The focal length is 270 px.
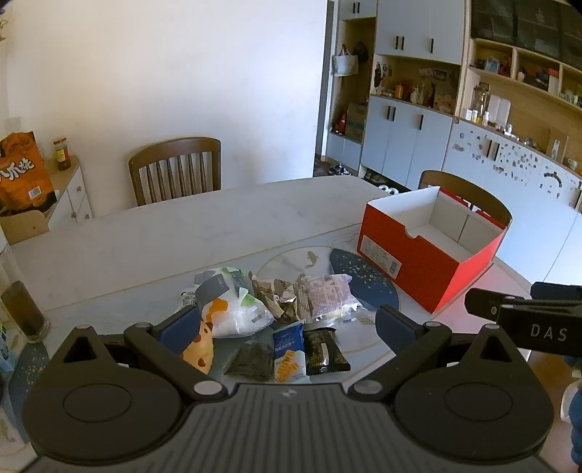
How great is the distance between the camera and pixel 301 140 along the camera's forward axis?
4.912 ft

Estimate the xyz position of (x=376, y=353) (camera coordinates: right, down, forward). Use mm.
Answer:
(122, 153, 343)

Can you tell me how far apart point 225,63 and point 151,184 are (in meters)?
0.662

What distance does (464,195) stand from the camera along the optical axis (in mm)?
939

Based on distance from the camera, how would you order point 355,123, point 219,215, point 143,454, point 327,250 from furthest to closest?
point 355,123
point 219,215
point 327,250
point 143,454

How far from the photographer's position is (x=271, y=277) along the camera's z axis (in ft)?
1.520

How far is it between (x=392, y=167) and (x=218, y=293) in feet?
8.374

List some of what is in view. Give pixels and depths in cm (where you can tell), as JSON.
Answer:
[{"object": "blue packet", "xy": [288, 349], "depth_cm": 31.5}, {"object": "black bar", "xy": [323, 351], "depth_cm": 30.9}, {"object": "pink clear packet", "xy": [327, 295]}, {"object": "dark green packet", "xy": [251, 360], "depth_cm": 30.3}, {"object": "dark jar", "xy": [24, 309]}, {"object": "white table", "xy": [181, 233], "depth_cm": 55.2}]

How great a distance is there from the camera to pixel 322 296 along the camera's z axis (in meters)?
0.377

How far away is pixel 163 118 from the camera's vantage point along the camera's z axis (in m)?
1.058

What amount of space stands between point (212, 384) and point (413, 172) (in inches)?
102.47

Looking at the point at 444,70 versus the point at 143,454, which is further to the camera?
the point at 444,70

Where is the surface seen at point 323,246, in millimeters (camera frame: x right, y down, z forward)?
(71, 7, 550)

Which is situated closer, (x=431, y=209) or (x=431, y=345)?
(x=431, y=345)

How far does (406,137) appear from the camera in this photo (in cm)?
221.7

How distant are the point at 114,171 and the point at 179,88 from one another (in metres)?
0.484

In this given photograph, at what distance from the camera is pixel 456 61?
1503 millimetres

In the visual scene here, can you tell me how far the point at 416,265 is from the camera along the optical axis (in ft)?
1.355
